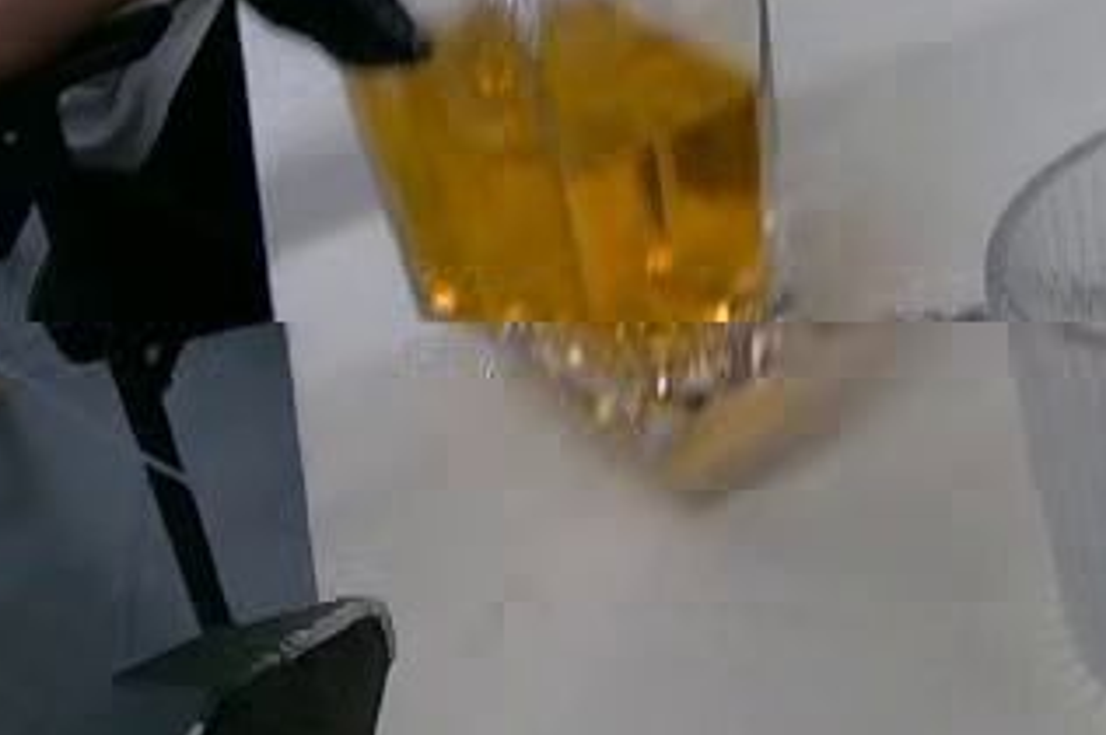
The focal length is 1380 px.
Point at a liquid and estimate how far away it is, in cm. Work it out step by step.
Pixel: (575, 180)
Edge pixels: (389, 192), (760, 181)
Span in pixels = √((760 - 389)² + (192 - 181)²) = 371 px
Physical span ≈ 7.8 cm
Distance = focal length · physical span / span in pixels = 1380 · 7.8 / 371 = 29.0 cm
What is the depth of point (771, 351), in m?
0.350
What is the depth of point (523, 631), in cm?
31.0
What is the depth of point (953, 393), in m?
0.324
